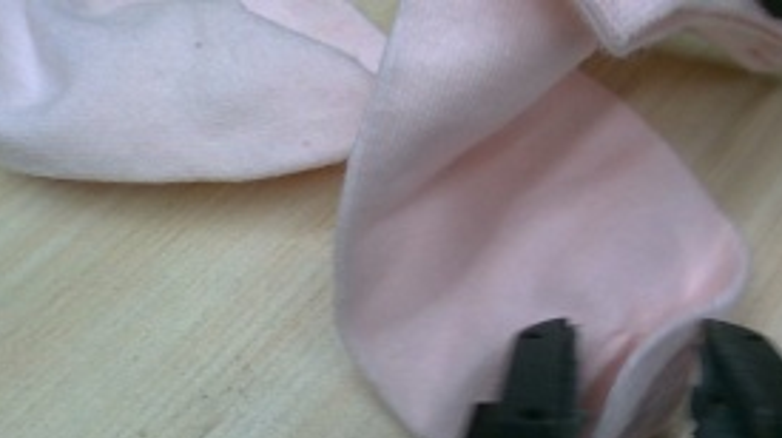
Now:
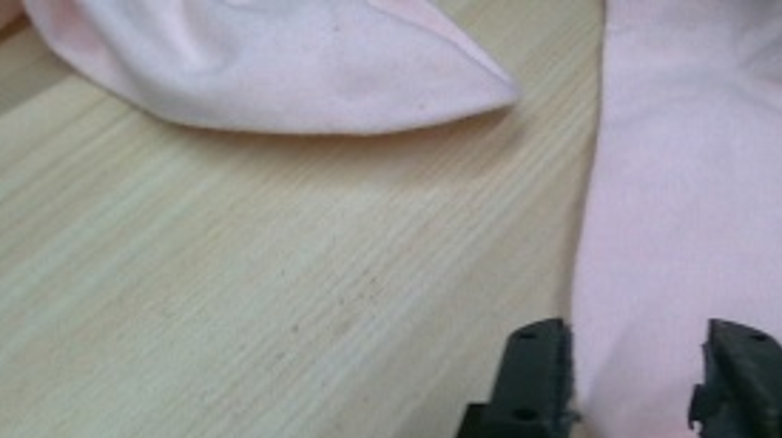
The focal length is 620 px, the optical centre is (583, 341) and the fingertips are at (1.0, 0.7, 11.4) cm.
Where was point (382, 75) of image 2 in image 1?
[254, 105]
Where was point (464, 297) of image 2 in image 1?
[357, 390]
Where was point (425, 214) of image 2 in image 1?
[319, 278]
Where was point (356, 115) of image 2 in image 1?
[223, 157]
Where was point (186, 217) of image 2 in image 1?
[26, 287]
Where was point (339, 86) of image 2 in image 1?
[200, 122]
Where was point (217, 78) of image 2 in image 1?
[44, 117]
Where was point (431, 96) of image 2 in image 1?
[318, 129]
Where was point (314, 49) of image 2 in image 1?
[169, 74]
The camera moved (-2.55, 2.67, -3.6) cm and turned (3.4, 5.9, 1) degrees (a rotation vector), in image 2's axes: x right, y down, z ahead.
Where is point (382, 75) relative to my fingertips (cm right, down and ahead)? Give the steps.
Same point in image 1: (254, 105)
Lens distortion: small
Corrected for the turn = (254, 105) rotated by (-3.4, -5.9, -1) degrees = (171, 139)
Parallax in x = 171 - 382 = -211 px
Pixels from centre = 171 - 583 = -412 px
Depth = (focal length * move right - pixels from centre * move ahead) / parallax = (620 * (-2.55) - (-412) * (-3.6)) / (-211) = (-1581 - 1483.2) / (-211) = -3064.2 / (-211) = 14.5 cm
Right of the camera = (x - centre x) * depth / focal length = (382 - 583) * 14.5 / 620 = -4.7 cm
Down from the camera = (y - centre y) * depth / focal length = (75 - 341) * 14.5 / 620 = -6.2 cm
From the fingertips = (right, down, depth) - fingertips = (-4.7, -6.2, 14.5) - (1.0, 0.7, 11.4) = (-5.7, -6.9, 3.1) cm
If I closed now, would that point be between the fingertips? no
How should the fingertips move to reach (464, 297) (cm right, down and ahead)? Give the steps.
Same point in image 1: (357, 390)
Lens distortion: small
Corrected for the turn = (357, 390) rotated by (-3.4, -5.9, -1) degrees = (281, 435)
Parallax in x = 281 - 464 = -183 px
Pixels from centre = 281 - 583 = -302 px
Depth = (focal length * move right - pixels from centre * move ahead) / parallax = (620 * (-2.55) - (-302) * (-3.6)) / (-183) = (-1581 - 1087.2) / (-183) = -2668.2 / (-183) = 14.6 cm
Right of the camera = (x - centre x) * depth / focal length = (464 - 583) * 14.6 / 620 = -2.8 cm
Down from the camera = (y - centre y) * depth / focal length = (297 - 341) * 14.6 / 620 = -1.0 cm
From the fingertips = (right, down, depth) - fingertips = (-2.8, -1.0, 14.6) - (1.0, 0.7, 11.4) = (-3.8, -1.7, 3.2) cm
If I closed now, would that point be between the fingertips? no
